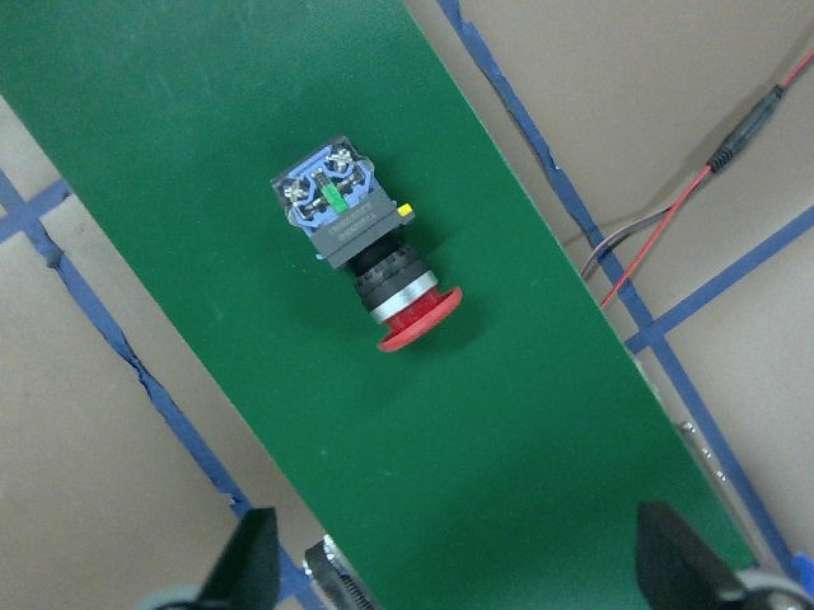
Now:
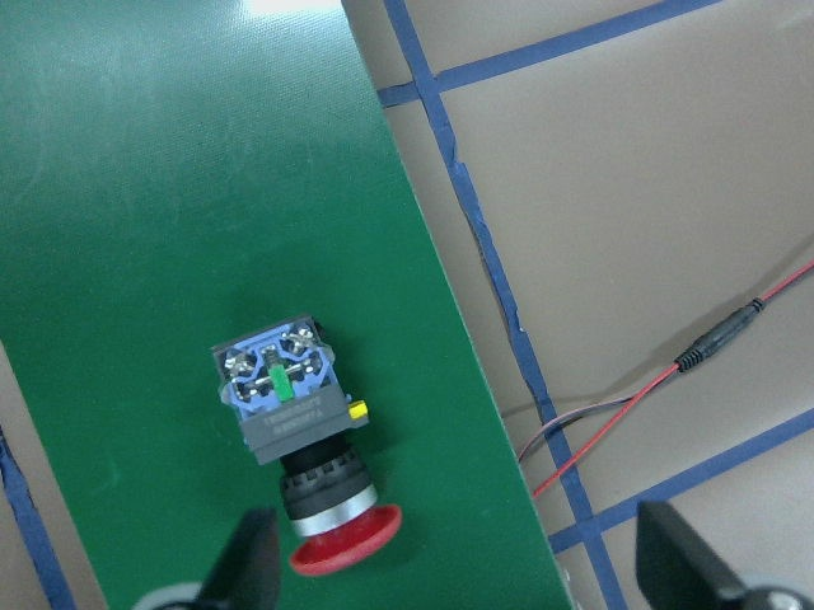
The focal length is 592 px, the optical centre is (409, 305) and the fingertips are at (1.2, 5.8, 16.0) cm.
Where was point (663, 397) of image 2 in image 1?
[701, 200]
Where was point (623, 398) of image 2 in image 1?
[663, 209]
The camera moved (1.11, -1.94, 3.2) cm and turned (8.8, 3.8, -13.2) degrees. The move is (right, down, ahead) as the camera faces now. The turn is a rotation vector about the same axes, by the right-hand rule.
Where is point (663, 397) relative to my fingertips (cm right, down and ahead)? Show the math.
Match in image 1: (701, 200)
Lens distortion: small
Corrected for the turn = (701, 200) rotated by (-8.8, -3.8, 13.2) degrees = (657, 355)
Parallax in y = 355 - 397 = -42 px
Pixels from centre = 355 - 305 = 50 px
Depth = (focal length × move down - pixels from centre × move ahead) / parallax = (592 × (-1.94) - 50 × 3.2) / (-42) = (-1148.48 - 160) / (-42) = -1308.48 / (-42) = 31.2 cm
Right of the camera = (x - centre x) × depth / focal length = (663 - 409) × 31.2 / 592 = 13.4 cm
Down from the camera = (y - centre y) × depth / focal length = (397 - 305) × 31.2 / 592 = 4.8 cm
From the fingertips = (right, down, depth) - fingertips = (13.4, 4.8, 31.2) - (1.2, 5.8, 16.0) = (12.2, -1.0, 15.2) cm
Would closing now pinch that exact spot? no
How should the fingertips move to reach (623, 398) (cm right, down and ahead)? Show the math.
Match in image 1: (663, 209)
Lens distortion: small
Corrected for the turn = (663, 209) rotated by (-8.8, -3.8, 13.2) degrees = (621, 355)
Parallax in y = 355 - 398 = -43 px
Pixels from centre = 355 - 305 = 50 px
Depth = (focal length × move down - pixels from centre × move ahead) / parallax = (592 × (-1.94) - 50 × 3.2) / (-43) = (-1148.48 - 160) / (-43) = -1308.48 / (-43) = 30.4 cm
Right of the camera = (x - centre x) × depth / focal length = (623 - 409) × 30.4 / 592 = 11.0 cm
Down from the camera = (y - centre y) × depth / focal length = (398 - 305) × 30.4 / 592 = 4.8 cm
From the fingertips = (right, down, depth) - fingertips = (11.0, 4.8, 30.4) - (1.2, 5.8, 16.0) = (9.8, -1.0, 14.4) cm
Would closing now pinch that exact spot? no
